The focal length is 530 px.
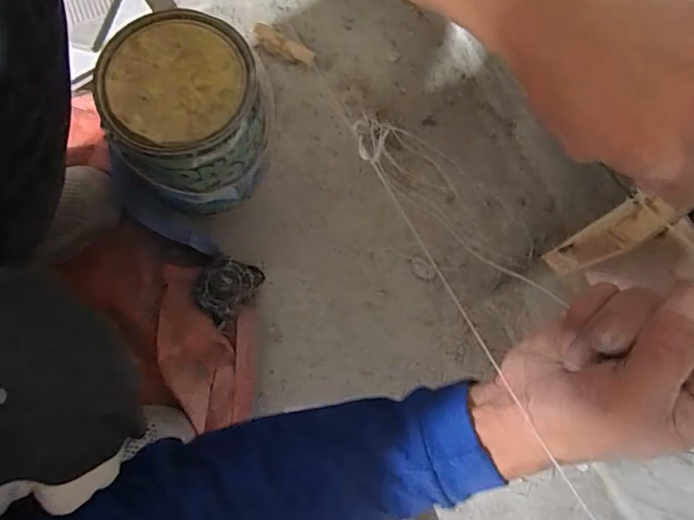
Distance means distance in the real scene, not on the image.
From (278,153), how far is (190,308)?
0.241m

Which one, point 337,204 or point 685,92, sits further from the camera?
point 337,204

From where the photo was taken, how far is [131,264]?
636 mm

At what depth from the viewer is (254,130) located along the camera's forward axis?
581mm

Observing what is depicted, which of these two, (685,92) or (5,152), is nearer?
(685,92)

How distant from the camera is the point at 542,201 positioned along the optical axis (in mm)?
738

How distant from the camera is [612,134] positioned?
237 mm

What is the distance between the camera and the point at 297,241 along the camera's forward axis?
2.286 ft

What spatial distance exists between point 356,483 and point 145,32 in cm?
49.0

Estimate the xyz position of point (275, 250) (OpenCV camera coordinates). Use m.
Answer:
(-0.094, -0.012, 0.690)

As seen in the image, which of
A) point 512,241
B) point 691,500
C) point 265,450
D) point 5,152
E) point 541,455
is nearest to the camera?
point 541,455

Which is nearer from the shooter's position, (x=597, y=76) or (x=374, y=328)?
(x=597, y=76)

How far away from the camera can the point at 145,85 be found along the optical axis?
0.538 m

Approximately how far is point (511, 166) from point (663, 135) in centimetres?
53.7

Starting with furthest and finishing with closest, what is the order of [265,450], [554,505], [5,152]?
1. [554,505]
2. [5,152]
3. [265,450]

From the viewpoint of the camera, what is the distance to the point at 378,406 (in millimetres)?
325

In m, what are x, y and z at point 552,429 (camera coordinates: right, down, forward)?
(0.098, 0.081, 0.259)

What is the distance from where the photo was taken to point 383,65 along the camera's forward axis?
0.780 metres

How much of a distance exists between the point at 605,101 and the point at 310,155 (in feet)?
1.711

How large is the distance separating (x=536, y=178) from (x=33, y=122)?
0.606 meters

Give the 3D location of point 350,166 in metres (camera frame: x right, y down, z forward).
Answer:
(0.004, -0.126, 0.719)

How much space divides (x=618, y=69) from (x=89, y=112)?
69.4 cm

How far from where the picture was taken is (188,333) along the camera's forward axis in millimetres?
638
